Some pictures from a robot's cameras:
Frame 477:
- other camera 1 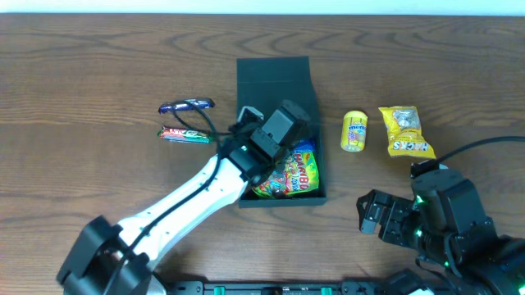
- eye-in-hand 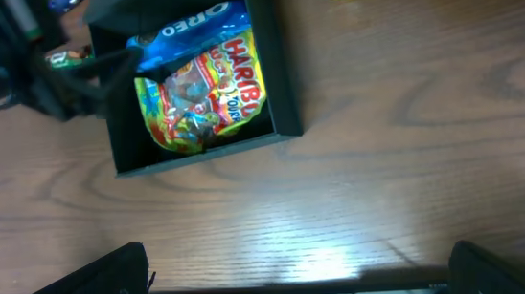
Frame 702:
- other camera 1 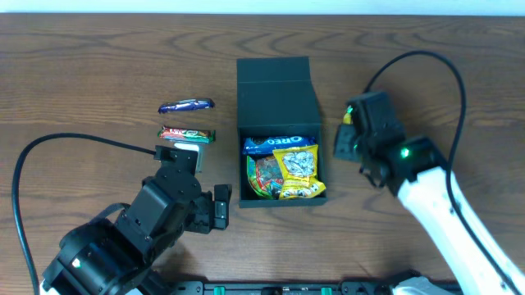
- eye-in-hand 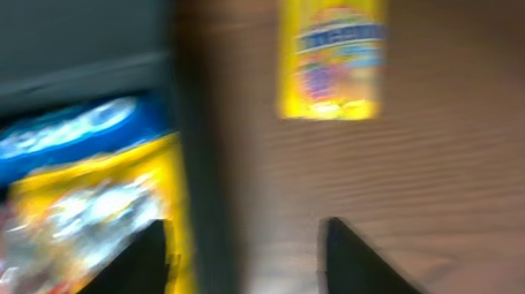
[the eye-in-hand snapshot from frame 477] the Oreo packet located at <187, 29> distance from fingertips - 0.331 m
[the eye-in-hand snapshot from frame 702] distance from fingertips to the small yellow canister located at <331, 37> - 0.143 m
